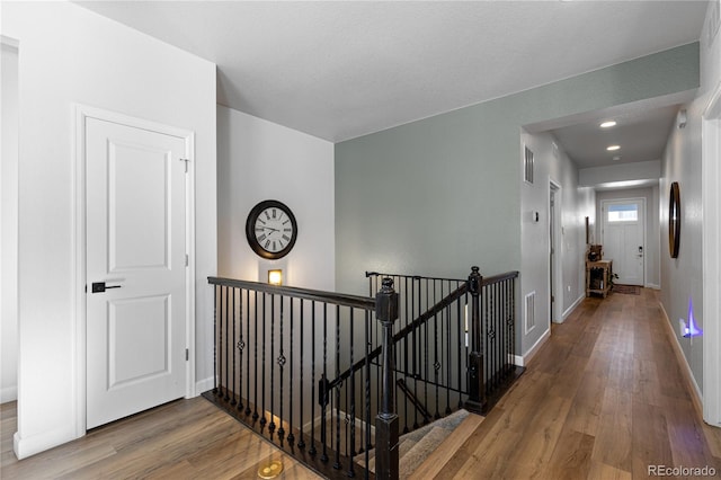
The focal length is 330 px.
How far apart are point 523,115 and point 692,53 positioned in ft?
3.95

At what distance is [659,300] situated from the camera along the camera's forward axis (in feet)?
20.8

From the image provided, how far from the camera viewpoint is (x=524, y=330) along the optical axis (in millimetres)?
3430

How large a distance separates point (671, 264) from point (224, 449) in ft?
16.3

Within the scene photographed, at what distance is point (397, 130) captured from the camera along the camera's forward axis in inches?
169

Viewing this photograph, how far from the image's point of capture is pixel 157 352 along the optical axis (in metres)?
2.44

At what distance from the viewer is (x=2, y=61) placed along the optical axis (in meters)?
2.63

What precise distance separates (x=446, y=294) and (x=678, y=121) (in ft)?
9.25

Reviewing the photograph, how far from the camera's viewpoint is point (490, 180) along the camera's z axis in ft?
11.6

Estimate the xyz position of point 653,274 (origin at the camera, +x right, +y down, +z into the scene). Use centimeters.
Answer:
(716, 84, 813)

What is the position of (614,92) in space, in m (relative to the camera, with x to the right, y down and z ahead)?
(2.16, -1.25, 2.83)

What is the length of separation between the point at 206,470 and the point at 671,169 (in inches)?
218

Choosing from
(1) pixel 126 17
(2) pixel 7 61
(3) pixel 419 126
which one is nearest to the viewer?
(1) pixel 126 17

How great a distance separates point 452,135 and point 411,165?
0.60 m

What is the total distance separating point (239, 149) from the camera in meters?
3.80

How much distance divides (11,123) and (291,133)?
259 centimetres

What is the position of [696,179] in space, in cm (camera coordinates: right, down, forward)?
(248, -44, 246)

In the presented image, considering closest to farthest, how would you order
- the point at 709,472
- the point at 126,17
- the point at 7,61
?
the point at 709,472
the point at 126,17
the point at 7,61

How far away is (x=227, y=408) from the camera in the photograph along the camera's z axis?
2428mm

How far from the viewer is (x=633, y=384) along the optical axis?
2830 millimetres

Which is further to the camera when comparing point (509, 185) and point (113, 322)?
point (509, 185)

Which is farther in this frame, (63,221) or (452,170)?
(452,170)
